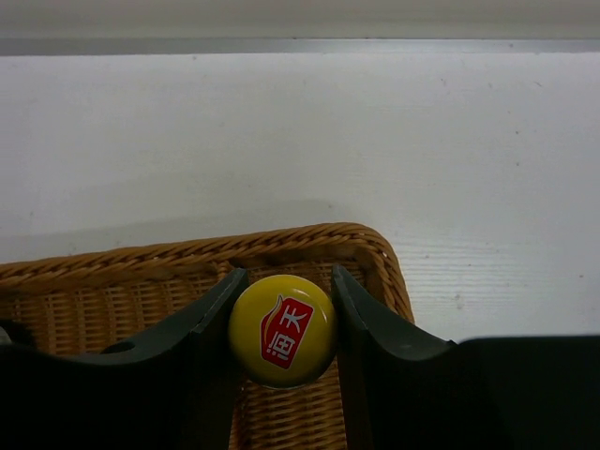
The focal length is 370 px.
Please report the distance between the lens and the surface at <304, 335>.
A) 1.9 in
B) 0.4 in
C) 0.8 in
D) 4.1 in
D
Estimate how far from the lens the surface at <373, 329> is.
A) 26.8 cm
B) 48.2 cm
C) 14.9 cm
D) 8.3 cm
D
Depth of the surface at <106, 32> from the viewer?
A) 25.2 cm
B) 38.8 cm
B
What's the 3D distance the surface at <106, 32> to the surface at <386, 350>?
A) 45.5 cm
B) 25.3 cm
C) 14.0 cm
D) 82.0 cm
A
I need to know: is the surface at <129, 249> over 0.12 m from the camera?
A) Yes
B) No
A
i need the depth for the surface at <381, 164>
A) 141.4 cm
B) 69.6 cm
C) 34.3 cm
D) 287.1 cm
C
